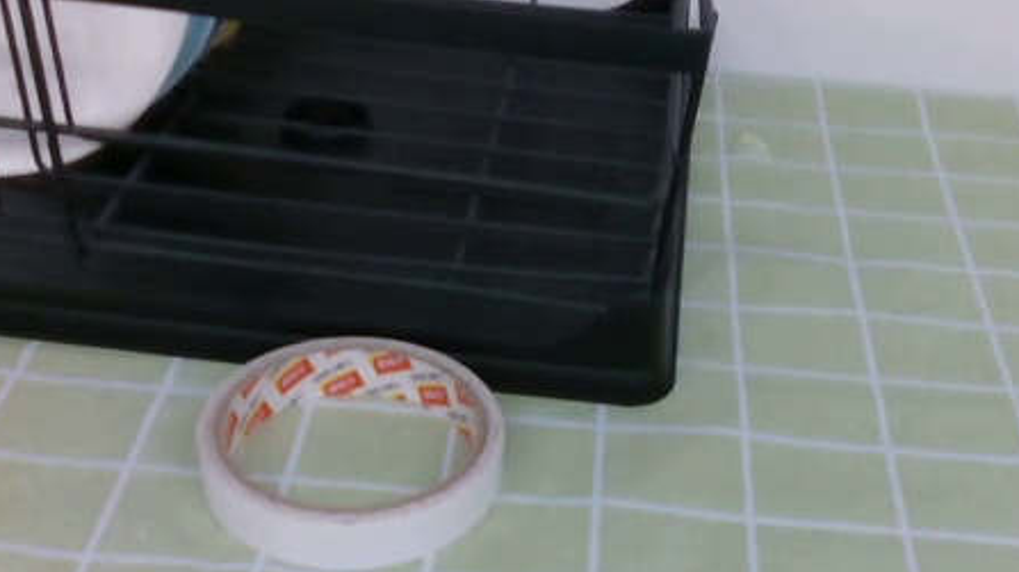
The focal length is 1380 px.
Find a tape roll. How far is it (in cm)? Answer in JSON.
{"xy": [329, 538], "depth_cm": 39.4}
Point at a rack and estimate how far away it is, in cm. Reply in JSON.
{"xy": [441, 169], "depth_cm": 53.6}
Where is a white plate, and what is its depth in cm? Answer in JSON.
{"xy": [121, 48], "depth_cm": 49.8}
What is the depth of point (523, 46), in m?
0.37
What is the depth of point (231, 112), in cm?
54.8
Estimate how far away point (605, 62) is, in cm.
37.8
